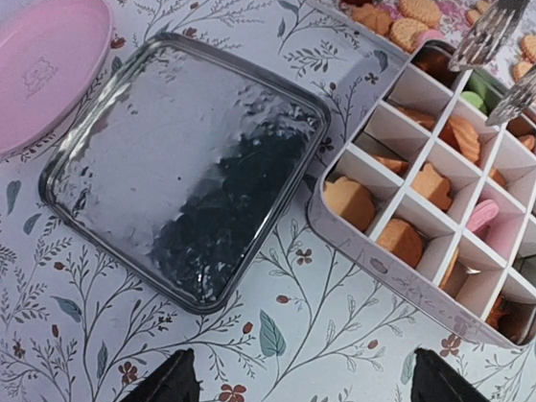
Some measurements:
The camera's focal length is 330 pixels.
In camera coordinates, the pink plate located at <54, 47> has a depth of 24 cm.
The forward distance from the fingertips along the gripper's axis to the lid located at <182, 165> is 16 cm.
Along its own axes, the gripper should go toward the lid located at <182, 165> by 9 cm left and 1 cm up.
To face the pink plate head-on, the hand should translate 26 cm left and 13 cm up.
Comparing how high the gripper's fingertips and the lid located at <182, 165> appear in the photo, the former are lower.
